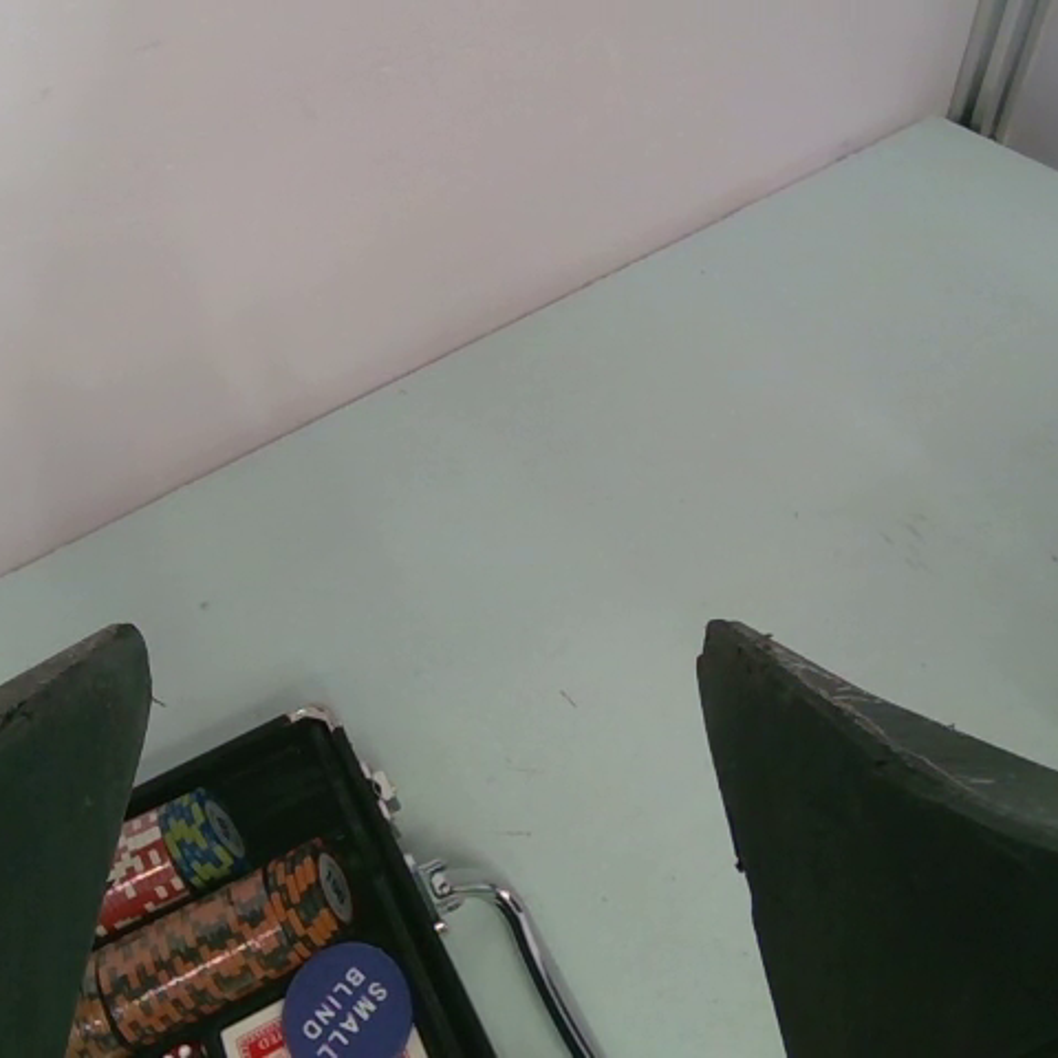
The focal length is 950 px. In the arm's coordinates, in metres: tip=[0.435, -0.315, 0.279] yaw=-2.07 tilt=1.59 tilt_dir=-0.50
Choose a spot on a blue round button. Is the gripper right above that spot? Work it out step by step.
Blue round button: at (347, 1001)
Where the gripper would land: (536, 1038)
Gap right in the picture ≈ -0.066 m
Gap up in the picture ≈ 0.008 m
Picture right, in the arm's axes = (cos(yaw), sin(yaw)) = (cos(-2.07), sin(-2.07)) = (-0.479, -0.878)
Picture up, in the arm's axes = (-sin(yaw), cos(yaw)) = (0.878, -0.479)
Move = gap right × picture right + gap up × picture up = -0.066 × (-0.479, -0.878) + 0.008 × (0.878, -0.479) = (0.039, 0.054) m
Target = tip + move = (0.435, -0.315) + (0.039, 0.054) = (0.474, -0.261) m
Length of the move = √(0.039² + 0.054²) = 0.067 m
Lined up (within 0.02 m)? 0.067 ≥ 0.02, so no
